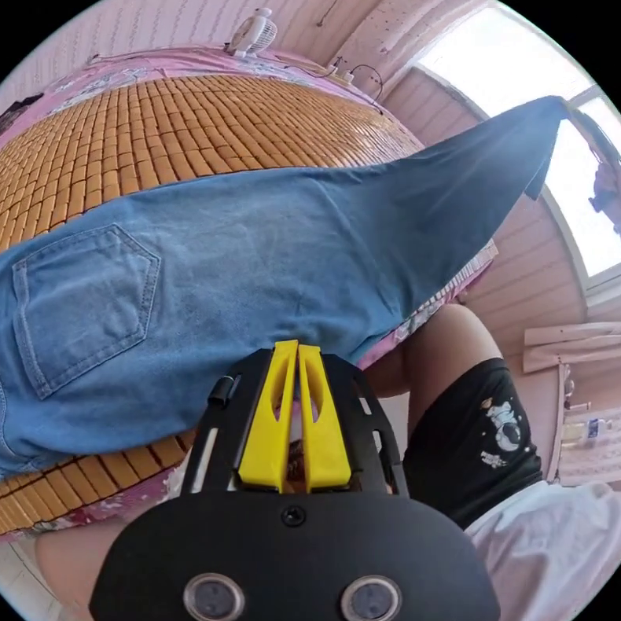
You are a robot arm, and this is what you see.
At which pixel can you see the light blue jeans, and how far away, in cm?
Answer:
(x=181, y=288), 19.3 centimeters
